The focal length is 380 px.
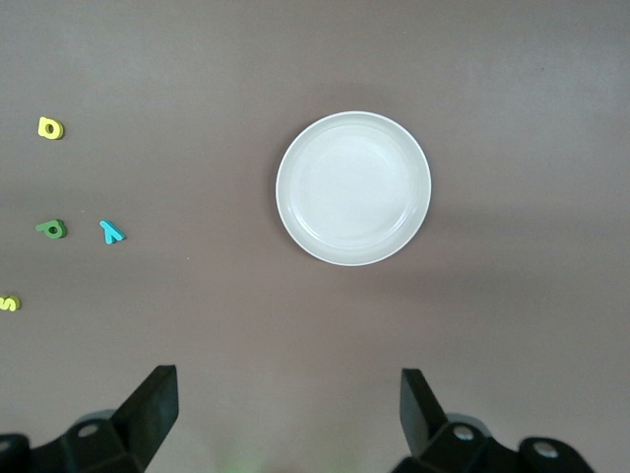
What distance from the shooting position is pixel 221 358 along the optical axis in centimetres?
57.4

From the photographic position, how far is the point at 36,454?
0.103m

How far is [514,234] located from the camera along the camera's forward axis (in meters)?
0.526

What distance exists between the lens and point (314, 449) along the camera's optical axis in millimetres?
624

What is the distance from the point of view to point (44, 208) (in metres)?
0.507

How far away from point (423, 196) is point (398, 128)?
0.092 m

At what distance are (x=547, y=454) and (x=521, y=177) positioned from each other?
48.4 centimetres

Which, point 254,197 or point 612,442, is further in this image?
point 612,442

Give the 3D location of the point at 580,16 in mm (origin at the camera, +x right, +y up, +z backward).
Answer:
(316, 266, -454)

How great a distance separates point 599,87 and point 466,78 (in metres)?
0.172

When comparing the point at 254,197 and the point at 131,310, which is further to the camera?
the point at 131,310

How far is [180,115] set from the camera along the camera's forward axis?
47.7 cm

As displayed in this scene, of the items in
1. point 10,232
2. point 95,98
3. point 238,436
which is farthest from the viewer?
point 238,436

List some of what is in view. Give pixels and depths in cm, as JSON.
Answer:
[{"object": "plate there", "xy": [353, 189], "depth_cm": 50.2}]

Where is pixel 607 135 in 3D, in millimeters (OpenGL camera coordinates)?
(379, 134, -492)

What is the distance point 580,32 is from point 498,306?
368 mm

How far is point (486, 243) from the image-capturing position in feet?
1.737

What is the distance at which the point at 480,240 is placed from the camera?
0.528 metres
